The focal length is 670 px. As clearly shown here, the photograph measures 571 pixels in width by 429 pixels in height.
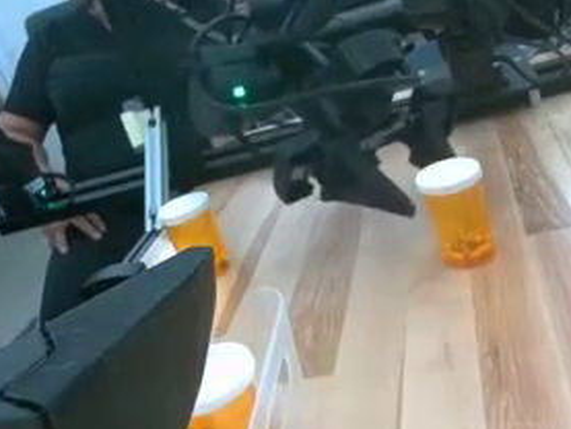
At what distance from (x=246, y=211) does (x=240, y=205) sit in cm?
2.8

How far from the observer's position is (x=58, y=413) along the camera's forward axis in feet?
0.21

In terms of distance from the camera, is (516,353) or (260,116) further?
(260,116)

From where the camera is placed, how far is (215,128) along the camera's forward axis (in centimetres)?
56.6

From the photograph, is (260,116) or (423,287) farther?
(260,116)

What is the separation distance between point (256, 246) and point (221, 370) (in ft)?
0.97

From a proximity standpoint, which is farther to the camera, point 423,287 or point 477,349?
point 423,287

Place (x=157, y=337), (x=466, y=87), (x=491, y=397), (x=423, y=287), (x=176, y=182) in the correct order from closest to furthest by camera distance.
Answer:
1. (x=157, y=337)
2. (x=491, y=397)
3. (x=423, y=287)
4. (x=466, y=87)
5. (x=176, y=182)

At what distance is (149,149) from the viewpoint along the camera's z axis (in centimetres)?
78.3

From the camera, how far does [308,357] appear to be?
0.43 m

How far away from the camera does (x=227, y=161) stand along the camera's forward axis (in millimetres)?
827

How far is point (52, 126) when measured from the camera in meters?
0.94

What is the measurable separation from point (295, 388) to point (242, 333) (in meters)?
0.09

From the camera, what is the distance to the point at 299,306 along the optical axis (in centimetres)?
49.3

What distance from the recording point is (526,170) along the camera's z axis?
55.8 cm

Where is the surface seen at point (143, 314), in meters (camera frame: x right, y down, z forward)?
(-0.017, 0.012, 0.082)

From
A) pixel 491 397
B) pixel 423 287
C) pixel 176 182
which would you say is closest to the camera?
pixel 491 397

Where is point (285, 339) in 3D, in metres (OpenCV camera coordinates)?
(0.001, 0.083, 0.461)

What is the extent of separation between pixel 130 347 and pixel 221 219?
0.63 m

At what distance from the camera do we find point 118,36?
2.495 feet

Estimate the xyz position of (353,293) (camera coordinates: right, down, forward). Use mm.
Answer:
(50, 56, 483)

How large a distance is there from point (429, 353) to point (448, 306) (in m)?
0.04

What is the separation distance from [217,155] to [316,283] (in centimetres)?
37.2
